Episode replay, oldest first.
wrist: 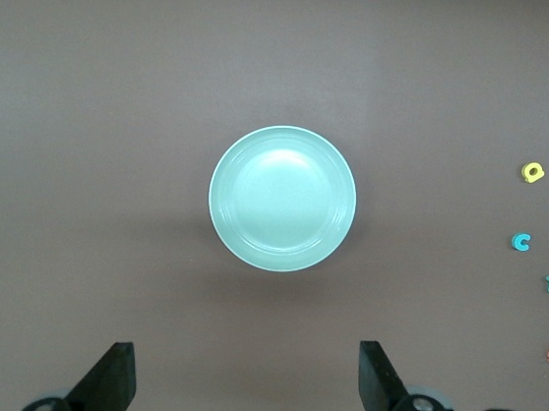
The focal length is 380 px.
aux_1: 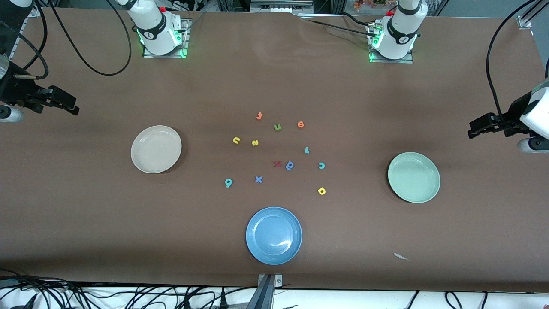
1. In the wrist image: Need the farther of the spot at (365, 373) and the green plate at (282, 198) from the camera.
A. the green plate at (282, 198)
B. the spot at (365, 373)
A.
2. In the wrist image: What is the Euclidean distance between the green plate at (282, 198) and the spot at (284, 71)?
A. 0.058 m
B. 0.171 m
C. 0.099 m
B.
